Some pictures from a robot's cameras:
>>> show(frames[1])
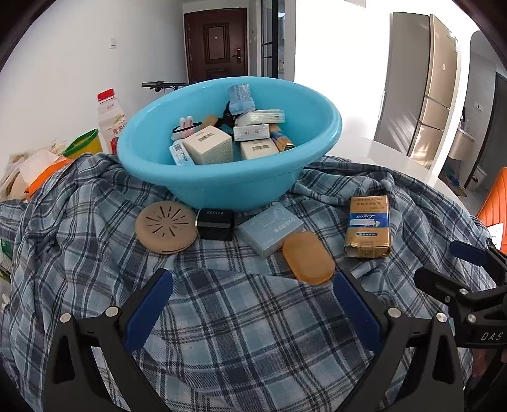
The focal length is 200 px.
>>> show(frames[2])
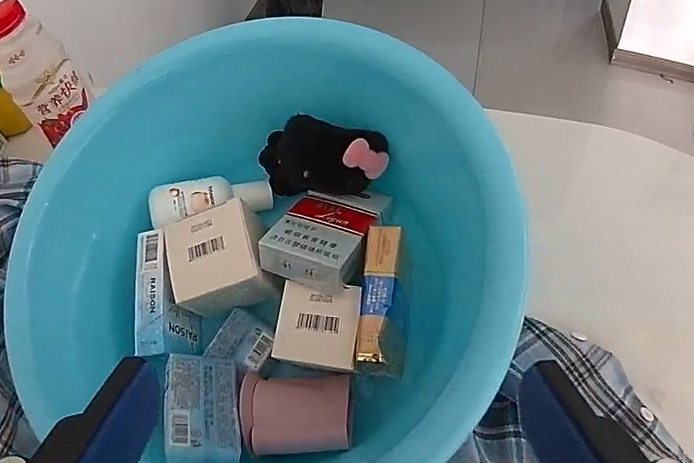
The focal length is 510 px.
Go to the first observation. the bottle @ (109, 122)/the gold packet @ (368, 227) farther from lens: The bottle.
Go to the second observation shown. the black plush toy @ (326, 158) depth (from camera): 31.5 centimeters.
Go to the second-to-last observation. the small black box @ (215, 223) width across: 4.4 centimeters.
